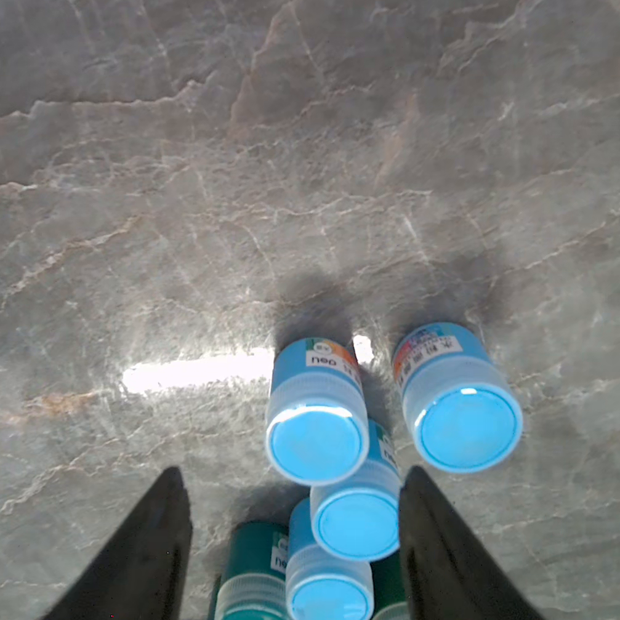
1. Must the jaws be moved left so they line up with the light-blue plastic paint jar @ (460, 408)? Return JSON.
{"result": false}
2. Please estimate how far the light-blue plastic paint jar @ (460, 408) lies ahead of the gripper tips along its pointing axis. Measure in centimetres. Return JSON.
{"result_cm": 3.1}
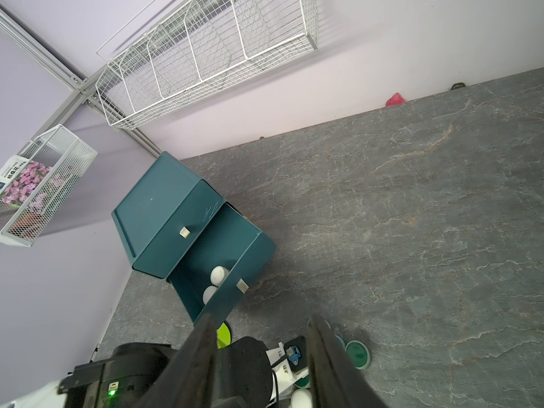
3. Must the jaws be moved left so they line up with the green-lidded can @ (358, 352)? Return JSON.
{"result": false}
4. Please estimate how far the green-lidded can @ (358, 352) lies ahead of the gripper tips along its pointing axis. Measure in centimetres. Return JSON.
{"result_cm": 15.0}
